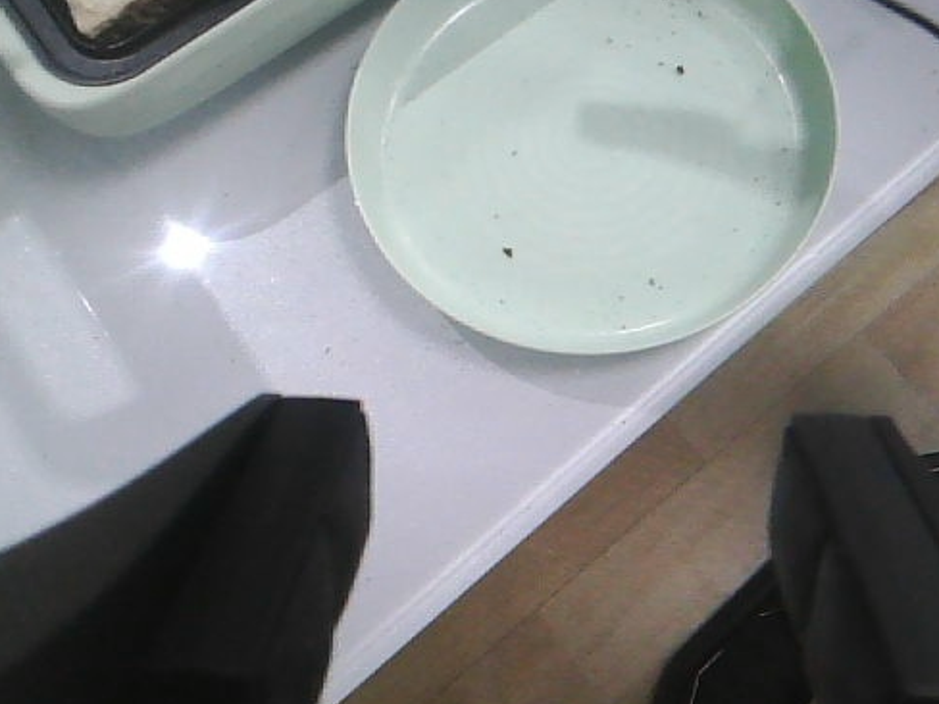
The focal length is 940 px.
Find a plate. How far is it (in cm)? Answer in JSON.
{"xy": [589, 133], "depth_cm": 37.1}
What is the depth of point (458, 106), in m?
0.38
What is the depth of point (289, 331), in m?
0.35
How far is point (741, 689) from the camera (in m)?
0.93
